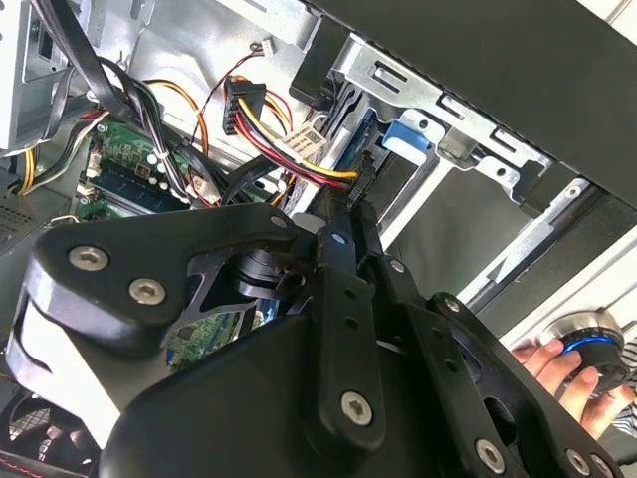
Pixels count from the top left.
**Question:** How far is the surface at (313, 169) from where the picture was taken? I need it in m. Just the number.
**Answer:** 0.15

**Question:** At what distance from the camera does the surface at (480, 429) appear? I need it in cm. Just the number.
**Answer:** 7

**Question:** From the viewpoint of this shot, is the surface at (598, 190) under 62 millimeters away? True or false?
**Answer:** False.

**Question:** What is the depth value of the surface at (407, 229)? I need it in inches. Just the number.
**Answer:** 12

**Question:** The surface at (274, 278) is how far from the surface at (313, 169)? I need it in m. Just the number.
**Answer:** 0.06

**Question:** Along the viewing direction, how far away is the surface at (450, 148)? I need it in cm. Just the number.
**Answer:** 16

